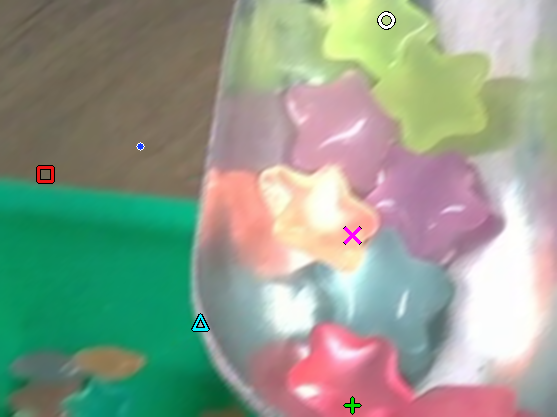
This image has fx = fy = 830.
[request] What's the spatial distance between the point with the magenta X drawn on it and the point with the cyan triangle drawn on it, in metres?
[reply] Just about 0.025 metres.
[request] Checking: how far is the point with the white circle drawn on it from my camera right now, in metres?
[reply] 0.141 metres.
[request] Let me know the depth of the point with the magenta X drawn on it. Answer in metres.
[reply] Maybe 0.114 metres.
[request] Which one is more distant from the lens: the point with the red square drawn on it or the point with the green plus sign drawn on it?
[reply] That's the point with the red square drawn on it.
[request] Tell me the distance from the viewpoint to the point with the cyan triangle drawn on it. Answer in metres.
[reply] 0.102 metres.
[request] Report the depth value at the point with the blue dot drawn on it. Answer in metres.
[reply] Somewhere near 0.358 metres.
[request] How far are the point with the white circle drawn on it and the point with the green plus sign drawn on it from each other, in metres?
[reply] They're about 0.071 metres apart.
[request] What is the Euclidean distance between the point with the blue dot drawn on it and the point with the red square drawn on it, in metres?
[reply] I'd say 0.038 metres.
